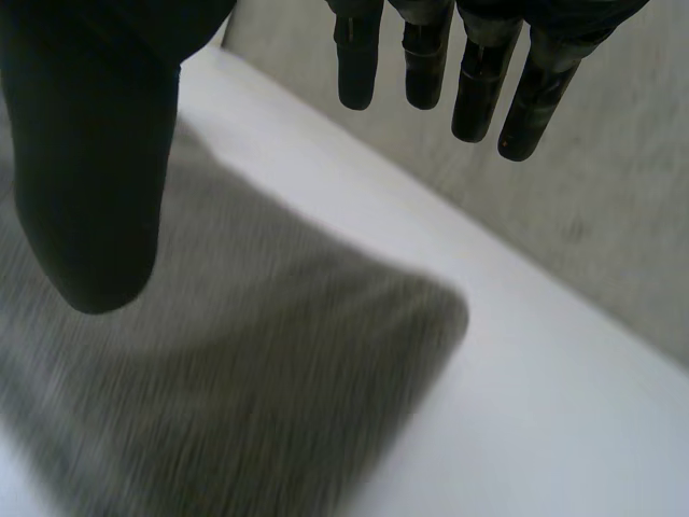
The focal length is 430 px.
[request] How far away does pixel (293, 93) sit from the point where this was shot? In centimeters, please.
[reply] ~81.8 centimeters
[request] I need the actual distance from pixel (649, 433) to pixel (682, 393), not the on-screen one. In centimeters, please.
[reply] ~11.1 centimeters
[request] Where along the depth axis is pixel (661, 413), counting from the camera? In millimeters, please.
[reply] ~455 millimeters
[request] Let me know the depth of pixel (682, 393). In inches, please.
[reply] ~19.4 inches
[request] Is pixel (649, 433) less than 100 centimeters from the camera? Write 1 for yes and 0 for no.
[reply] 1
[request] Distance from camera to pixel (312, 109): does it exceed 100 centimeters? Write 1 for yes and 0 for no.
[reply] 0
